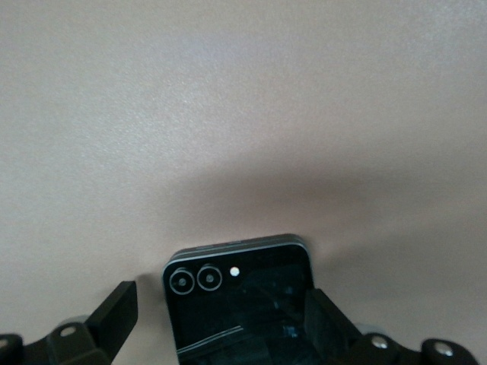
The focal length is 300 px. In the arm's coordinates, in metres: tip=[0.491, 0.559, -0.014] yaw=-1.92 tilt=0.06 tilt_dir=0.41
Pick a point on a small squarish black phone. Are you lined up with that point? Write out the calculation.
Small squarish black phone: pixel (242, 304)
Where the gripper would land: (226, 290)
Offset right in the image: about 0.010 m
Offset up in the image: about -0.001 m
Image right, in the arm's axes = (cos(yaw), sin(yaw)) = (cos(-1.92), sin(-1.92)) = (-0.342, -0.940)
Image up, in the arm's axes = (-sin(yaw), cos(yaw)) = (0.940, -0.342)
Move = offset right * image right + offset up * image up = 0.010 * (-0.342, -0.940) + (-0.001) * (0.940, -0.342) = (-0.004, -0.009) m
Goal = tip + move = (0.491, 0.559) + (-0.004, -0.009) = (0.487, 0.550) m
Length of the move = sqrt((-0.004)^2 + (-0.009)^2) = 0.010 m
Lined up (within 0.02 m)? 0.010 < 0.02, so yes
